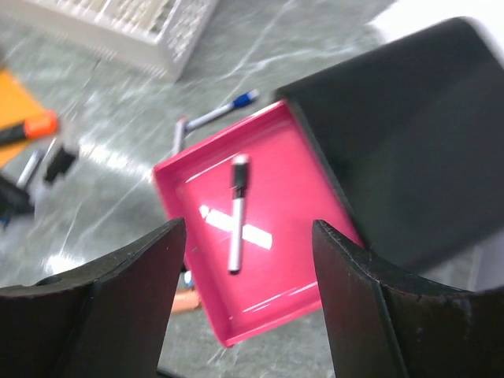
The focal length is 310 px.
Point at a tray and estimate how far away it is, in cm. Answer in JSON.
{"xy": [276, 276], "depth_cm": 28.2}
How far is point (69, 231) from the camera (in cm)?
40.3
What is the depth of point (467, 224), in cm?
23.6
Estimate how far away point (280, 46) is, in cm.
47.4
